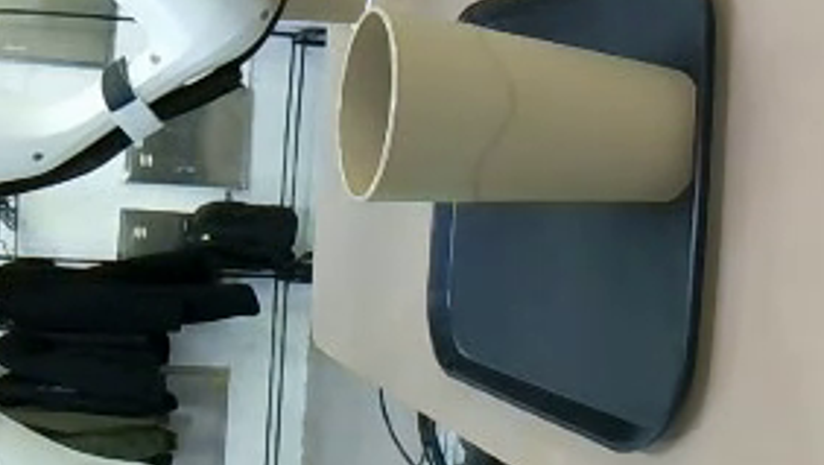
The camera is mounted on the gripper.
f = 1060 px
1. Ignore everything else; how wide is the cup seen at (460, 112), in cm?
7.2cm
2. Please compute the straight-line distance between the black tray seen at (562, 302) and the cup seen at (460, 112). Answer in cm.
21.4cm
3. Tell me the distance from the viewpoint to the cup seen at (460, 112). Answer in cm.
43.2cm
